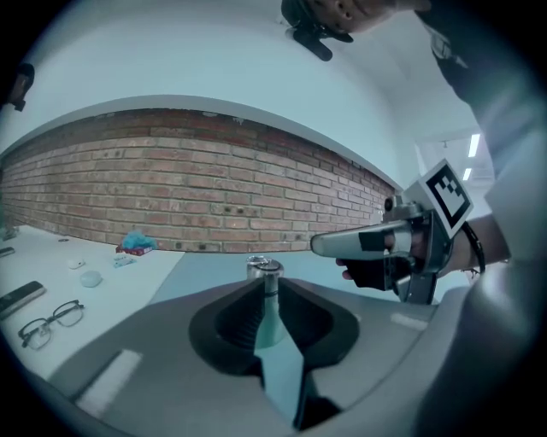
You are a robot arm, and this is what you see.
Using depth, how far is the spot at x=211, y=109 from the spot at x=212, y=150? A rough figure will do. 193 mm.
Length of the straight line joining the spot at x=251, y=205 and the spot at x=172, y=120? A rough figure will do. 578 mm.
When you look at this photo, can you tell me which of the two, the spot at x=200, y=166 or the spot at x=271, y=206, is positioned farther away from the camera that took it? The spot at x=271, y=206.
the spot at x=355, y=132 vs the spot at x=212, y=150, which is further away The spot at x=355, y=132.
